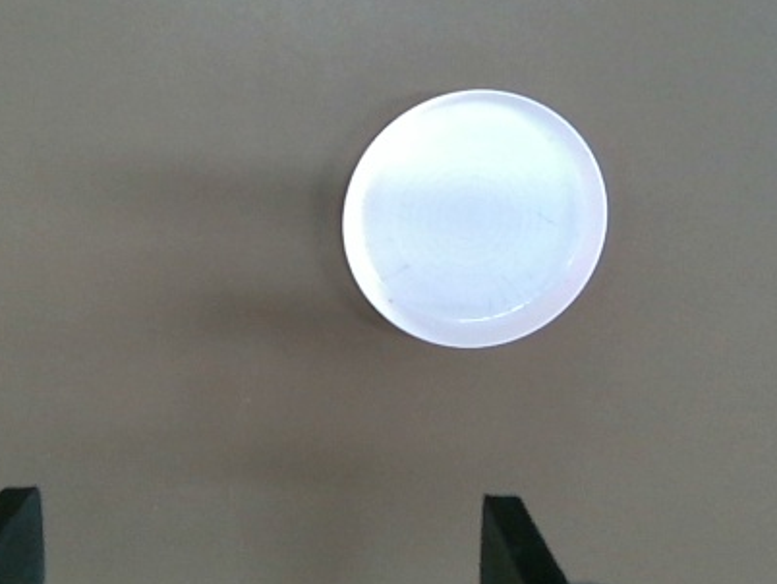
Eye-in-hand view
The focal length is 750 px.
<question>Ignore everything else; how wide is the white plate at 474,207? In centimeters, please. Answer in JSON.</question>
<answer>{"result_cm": 18.6}</answer>
